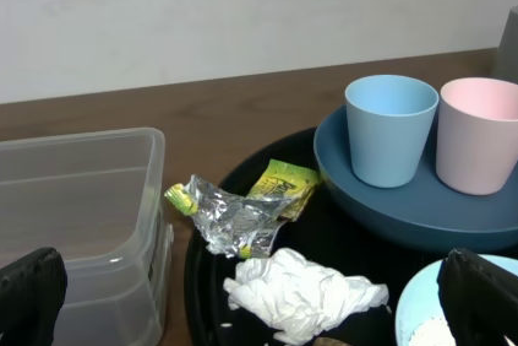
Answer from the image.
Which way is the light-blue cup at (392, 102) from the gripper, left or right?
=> right
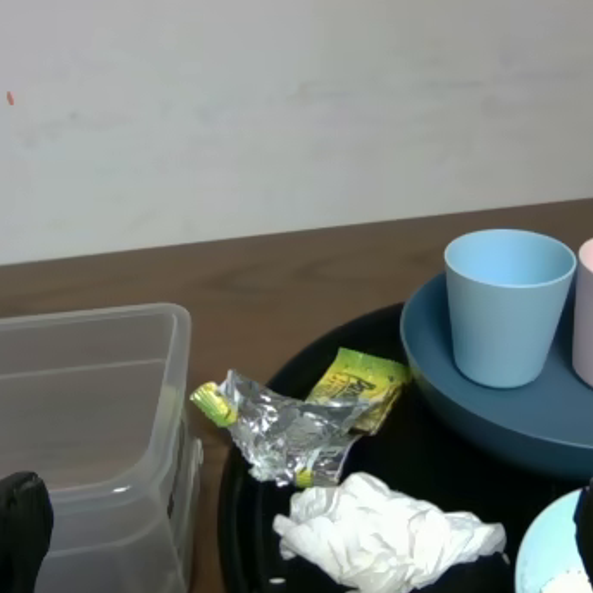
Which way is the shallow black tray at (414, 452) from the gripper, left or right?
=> right
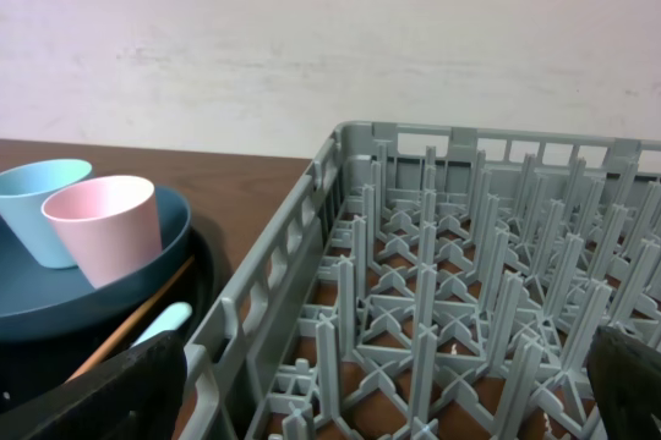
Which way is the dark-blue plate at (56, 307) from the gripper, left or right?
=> left
